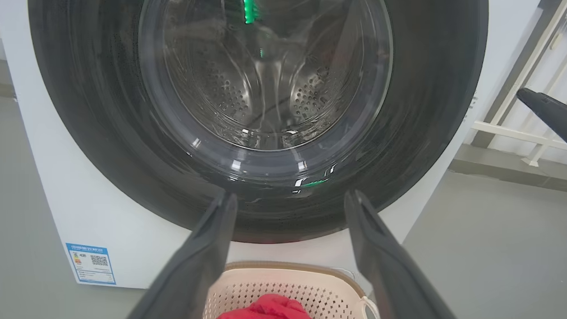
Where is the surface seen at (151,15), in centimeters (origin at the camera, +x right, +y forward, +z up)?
(-15.1, 32.1, 16.5)

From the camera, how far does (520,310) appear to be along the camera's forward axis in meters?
0.691

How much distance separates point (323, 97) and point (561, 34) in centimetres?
164.3

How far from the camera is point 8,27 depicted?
303 mm

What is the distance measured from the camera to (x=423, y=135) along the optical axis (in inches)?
13.99

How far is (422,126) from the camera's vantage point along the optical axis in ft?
1.153

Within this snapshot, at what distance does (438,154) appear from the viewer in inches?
14.21

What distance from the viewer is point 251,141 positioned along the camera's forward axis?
16.81 inches

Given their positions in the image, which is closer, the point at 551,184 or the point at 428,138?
the point at 428,138

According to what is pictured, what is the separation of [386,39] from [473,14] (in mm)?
90

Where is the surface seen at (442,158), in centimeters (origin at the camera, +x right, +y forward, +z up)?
(25.2, 42.0, 0.0)

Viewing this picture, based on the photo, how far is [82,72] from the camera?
306 mm

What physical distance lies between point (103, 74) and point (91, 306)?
0.465 m

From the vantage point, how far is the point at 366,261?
77 millimetres

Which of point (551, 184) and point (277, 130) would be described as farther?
point (551, 184)

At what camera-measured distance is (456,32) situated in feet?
0.970

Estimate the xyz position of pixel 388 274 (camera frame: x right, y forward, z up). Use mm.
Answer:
(25, 63, -28)

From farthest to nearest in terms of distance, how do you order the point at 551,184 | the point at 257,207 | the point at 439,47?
the point at 551,184 → the point at 257,207 → the point at 439,47

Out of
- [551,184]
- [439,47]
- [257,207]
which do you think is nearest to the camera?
[439,47]

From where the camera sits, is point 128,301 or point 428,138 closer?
point 428,138

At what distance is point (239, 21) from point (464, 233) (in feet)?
3.447

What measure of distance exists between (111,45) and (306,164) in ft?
0.963

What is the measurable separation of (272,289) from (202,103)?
0.373 metres
